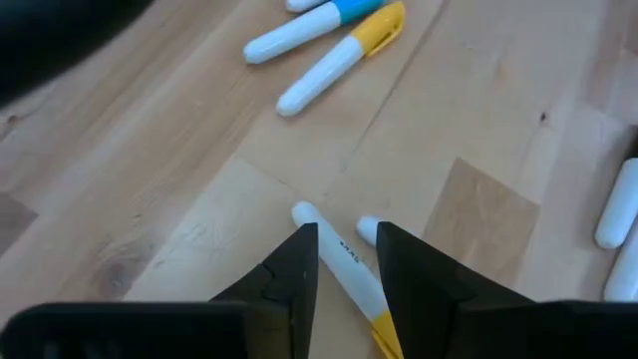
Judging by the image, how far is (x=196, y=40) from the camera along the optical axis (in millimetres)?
150

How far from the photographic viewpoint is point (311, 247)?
85mm

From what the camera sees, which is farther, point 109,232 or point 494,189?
point 494,189

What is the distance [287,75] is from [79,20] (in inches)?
3.77

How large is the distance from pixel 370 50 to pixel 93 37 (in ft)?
0.416

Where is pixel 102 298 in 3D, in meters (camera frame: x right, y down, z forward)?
(-0.076, 0.040, 0.111)

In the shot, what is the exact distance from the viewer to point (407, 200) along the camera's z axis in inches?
5.57

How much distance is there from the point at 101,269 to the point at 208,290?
3.9 cm

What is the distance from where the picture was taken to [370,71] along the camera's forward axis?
16.0 centimetres

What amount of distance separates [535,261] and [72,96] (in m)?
0.211

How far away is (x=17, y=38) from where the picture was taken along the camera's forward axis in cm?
13.6

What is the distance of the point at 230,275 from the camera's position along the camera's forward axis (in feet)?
0.395

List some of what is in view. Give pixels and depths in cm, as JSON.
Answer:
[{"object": "yellow cap", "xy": [387, 335], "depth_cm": 11.5}]

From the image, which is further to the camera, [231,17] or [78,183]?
[231,17]

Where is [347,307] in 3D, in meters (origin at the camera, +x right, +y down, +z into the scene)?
(0.010, 0.048, 0.124)

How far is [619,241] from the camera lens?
0.144 m

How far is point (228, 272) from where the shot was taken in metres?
0.121

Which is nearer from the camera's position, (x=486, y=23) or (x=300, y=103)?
(x=300, y=103)
